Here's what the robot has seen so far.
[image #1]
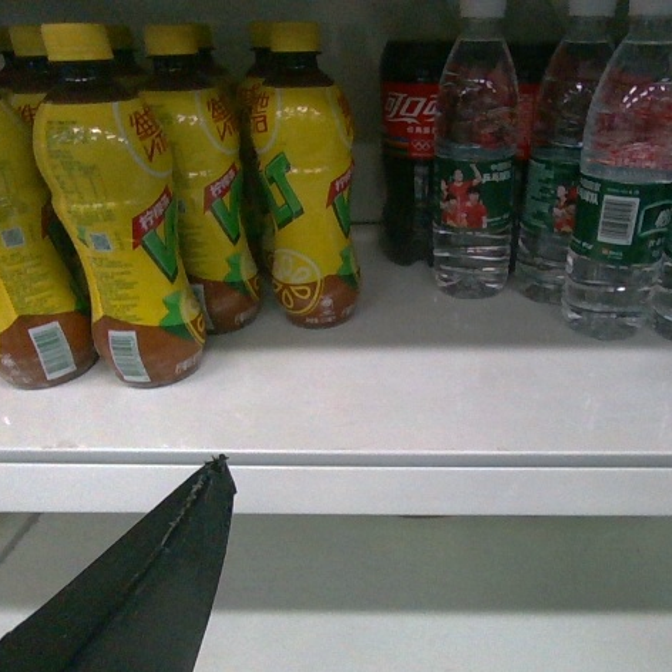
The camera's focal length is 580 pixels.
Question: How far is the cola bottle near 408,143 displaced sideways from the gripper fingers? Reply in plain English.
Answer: About 10 mm to the left, I think.

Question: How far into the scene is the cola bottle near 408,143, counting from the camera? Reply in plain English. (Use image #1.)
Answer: 471 mm.

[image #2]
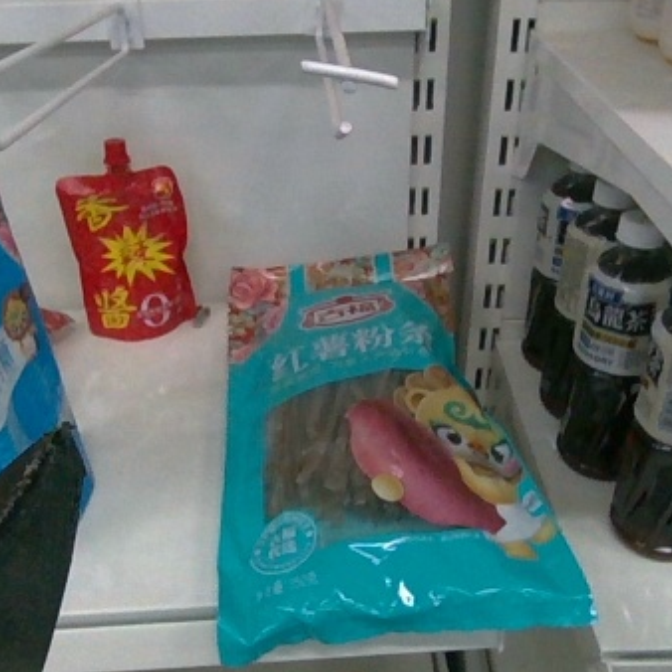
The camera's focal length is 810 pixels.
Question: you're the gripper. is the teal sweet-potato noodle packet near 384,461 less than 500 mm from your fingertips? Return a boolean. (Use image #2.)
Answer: true

